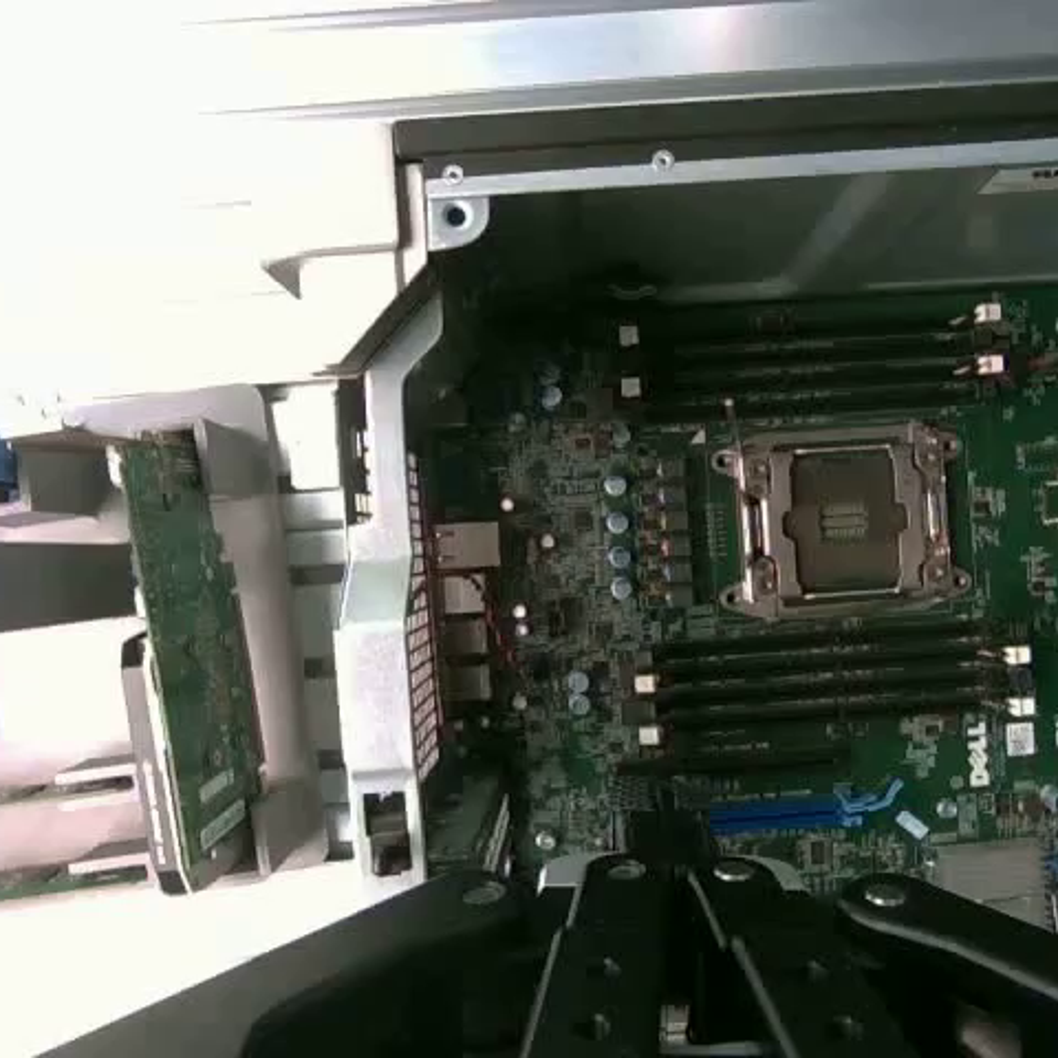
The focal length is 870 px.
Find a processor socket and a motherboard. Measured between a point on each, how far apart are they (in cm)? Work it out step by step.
Processor socket: at (840, 508), depth ≈ 35.2 cm
Motherboard: at (821, 571), depth ≈ 35.1 cm
Difference in the image plane ≈ 2.7 cm
Depth difference = 35.2 - 35.1 = 0.1 cm
Total distance = √(difference in the image plane² + depth difference²) = √(2.7² + 0.1²) = 2.7 cm
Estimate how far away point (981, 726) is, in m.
0.355
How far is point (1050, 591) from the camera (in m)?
0.355
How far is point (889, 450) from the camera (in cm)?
35.2
